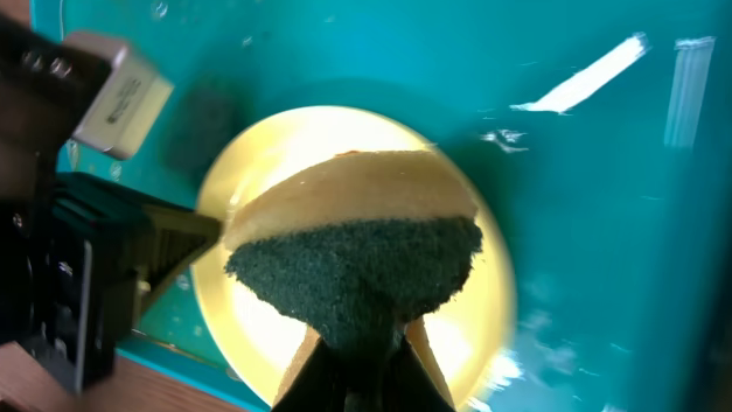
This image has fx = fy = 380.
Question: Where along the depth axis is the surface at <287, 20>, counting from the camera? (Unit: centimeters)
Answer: ~20.6 cm

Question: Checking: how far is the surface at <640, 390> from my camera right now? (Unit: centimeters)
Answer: ~16.8 cm

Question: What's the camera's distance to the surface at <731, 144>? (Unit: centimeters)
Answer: ~14.4 cm

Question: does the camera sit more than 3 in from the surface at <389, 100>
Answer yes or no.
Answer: Yes

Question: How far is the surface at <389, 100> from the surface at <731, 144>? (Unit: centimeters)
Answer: ~13.9 cm

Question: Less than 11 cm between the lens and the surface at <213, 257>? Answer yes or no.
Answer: No

